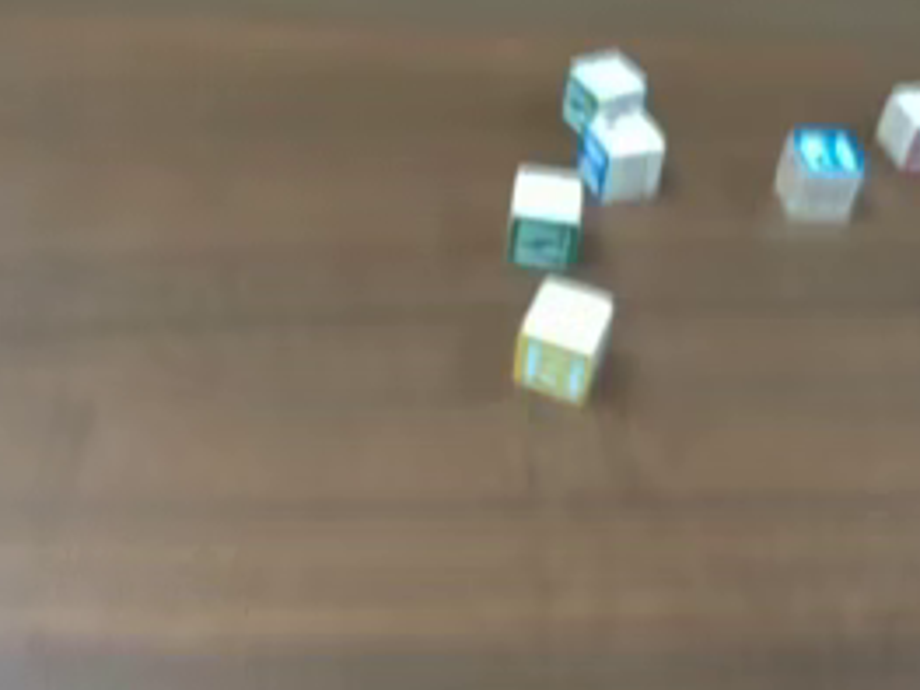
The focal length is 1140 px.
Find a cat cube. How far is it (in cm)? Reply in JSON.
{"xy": [568, 313], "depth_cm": 44.3}
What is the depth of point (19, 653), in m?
0.349
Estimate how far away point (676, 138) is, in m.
0.589
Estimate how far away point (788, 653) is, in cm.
37.1
